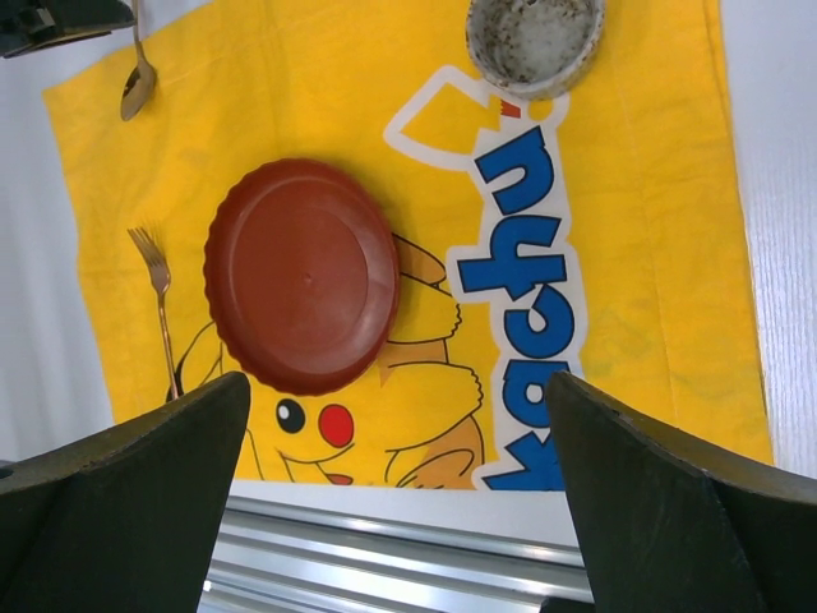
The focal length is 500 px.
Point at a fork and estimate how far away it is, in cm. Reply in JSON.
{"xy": [151, 254], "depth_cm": 44.8}
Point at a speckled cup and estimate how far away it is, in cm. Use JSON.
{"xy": [501, 26], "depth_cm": 29.7}
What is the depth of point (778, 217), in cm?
26.0
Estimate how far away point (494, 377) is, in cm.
33.4
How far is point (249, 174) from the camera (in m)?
0.37
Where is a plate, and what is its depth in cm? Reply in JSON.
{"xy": [301, 271], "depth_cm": 38.3}
